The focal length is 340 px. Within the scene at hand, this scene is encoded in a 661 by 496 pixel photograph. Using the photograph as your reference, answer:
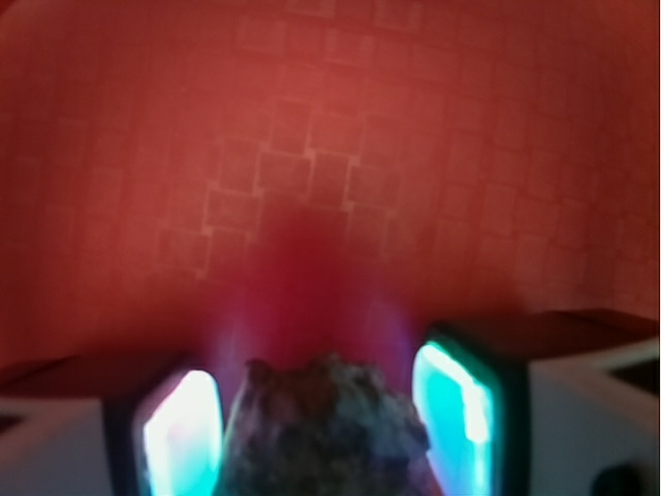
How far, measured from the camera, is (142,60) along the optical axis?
63 mm

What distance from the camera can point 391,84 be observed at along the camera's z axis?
0.219 feet

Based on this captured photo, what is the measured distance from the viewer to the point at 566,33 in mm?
68

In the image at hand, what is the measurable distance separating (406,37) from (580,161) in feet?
0.152

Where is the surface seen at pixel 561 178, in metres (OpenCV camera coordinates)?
(0.053, -0.016, 0.070)

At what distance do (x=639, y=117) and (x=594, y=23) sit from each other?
0.024 m

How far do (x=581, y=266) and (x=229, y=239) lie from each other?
76 mm

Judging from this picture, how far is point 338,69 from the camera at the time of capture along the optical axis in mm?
66

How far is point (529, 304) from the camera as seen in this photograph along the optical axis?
0.233 feet

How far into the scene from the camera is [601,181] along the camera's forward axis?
7.1 cm

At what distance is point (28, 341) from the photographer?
6.6 cm

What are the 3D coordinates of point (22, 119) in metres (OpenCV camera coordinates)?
(-0.058, -0.027, 0.062)

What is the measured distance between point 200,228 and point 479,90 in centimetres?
6.3

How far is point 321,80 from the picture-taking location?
0.066 m

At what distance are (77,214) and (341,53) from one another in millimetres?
61

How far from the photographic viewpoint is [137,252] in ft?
0.217

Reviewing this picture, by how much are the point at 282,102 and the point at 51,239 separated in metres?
0.053

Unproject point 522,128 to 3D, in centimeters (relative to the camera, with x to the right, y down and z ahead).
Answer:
(4.4, -2.6, 6.9)
